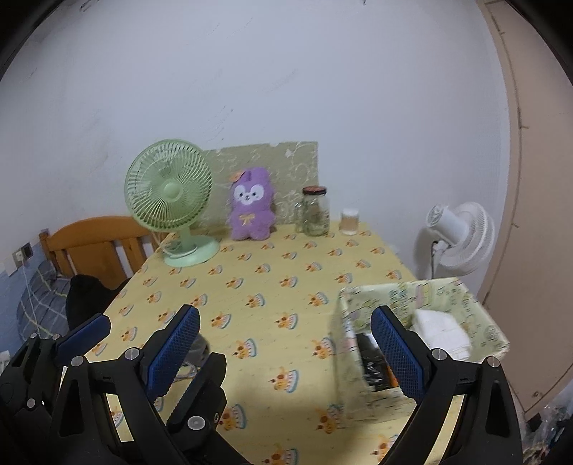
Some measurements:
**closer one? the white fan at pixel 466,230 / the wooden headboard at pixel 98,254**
white fan

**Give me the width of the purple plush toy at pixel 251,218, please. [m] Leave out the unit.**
0.120

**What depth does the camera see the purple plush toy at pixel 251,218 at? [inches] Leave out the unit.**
25.1

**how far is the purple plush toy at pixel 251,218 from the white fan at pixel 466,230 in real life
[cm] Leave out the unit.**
74.8

